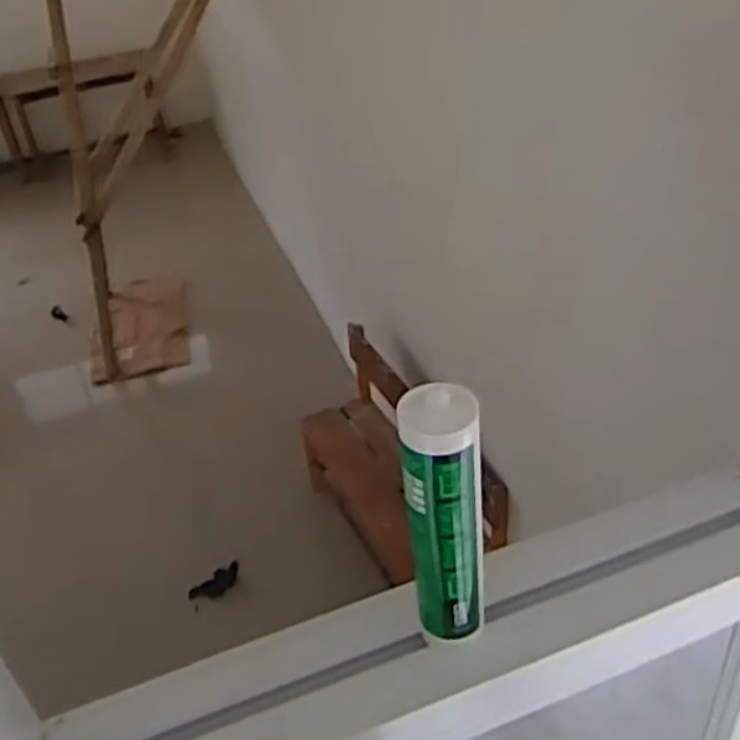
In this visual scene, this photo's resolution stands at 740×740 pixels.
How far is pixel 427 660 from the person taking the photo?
607 mm

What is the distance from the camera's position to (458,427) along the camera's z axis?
489 mm

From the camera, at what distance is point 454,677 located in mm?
604

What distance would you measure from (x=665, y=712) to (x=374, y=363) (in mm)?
1369

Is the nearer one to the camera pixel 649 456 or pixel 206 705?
pixel 206 705

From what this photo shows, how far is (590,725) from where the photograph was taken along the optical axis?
2.253 metres

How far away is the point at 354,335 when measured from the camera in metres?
2.946

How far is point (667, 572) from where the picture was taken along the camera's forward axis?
24.62 inches

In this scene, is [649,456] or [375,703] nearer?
[375,703]

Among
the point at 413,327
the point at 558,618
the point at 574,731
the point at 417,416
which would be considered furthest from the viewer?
the point at 413,327

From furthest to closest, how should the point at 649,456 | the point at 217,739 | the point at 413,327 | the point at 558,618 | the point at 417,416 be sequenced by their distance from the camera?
the point at 413,327, the point at 649,456, the point at 558,618, the point at 217,739, the point at 417,416

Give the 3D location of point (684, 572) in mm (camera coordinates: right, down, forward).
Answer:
(238, 153, 624)

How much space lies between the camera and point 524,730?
2.330 m

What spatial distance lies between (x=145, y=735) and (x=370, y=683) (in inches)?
6.25

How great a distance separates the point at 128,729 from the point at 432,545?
25.3 cm

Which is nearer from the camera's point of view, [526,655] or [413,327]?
[526,655]

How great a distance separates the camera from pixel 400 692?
59.8 cm

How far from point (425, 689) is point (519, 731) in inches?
76.52

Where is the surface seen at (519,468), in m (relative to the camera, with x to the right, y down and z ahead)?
(0.414, 0.272, 2.298)

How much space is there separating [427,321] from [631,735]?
142.8 centimetres

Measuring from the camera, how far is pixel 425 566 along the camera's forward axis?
56.2 cm

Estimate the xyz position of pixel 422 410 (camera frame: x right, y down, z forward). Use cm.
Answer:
(3.1, 2.4, 49.5)

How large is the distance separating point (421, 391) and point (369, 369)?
2.337 meters
